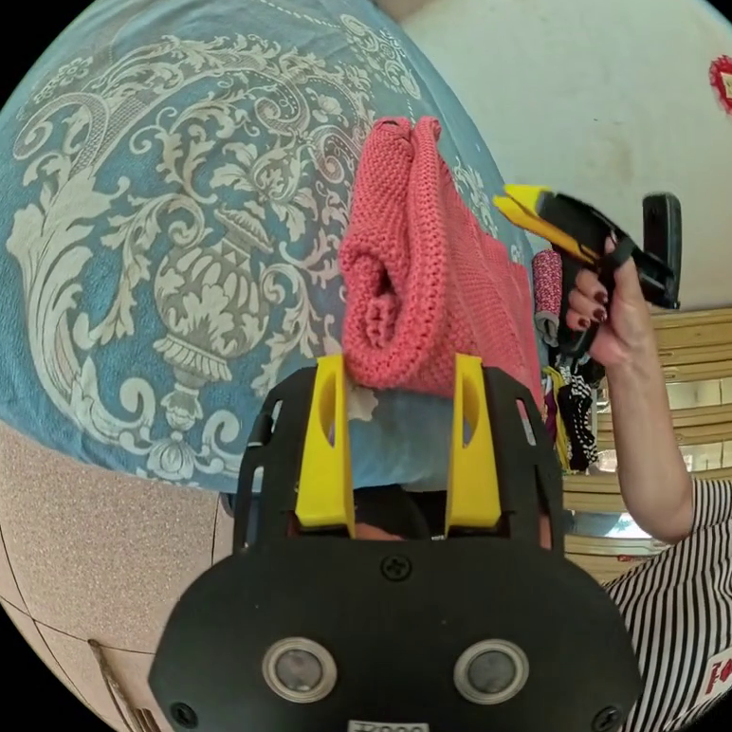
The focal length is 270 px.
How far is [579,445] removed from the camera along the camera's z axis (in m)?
0.695

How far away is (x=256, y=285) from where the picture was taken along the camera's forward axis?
0.163 m

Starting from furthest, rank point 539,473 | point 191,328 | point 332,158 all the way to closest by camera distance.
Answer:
1. point 332,158
2. point 191,328
3. point 539,473

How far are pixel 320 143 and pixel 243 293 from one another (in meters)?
0.177

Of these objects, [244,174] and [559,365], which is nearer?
[244,174]

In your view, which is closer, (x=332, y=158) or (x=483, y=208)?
(x=332, y=158)

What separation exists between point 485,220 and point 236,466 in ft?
2.266

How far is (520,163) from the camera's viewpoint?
70.0cm

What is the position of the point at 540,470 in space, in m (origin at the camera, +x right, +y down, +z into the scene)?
(0.052, 0.032, 0.065)

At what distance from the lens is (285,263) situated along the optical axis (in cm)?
18.0

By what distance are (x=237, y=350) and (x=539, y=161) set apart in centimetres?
113.8

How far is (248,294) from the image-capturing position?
0.522ft

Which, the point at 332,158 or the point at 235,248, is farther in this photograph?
the point at 332,158

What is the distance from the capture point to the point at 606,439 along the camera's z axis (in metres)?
1.189

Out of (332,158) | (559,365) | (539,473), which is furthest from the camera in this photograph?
(559,365)

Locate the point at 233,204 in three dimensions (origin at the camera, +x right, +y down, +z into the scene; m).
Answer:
(-0.093, -0.109, 0.151)

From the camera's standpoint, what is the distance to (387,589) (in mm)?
43

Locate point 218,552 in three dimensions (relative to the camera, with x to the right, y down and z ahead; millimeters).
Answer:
(-422, 506, 567)

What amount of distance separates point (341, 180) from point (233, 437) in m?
0.244

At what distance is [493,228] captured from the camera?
59.3cm

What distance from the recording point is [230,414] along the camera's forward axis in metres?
0.144

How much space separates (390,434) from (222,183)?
0.242 meters
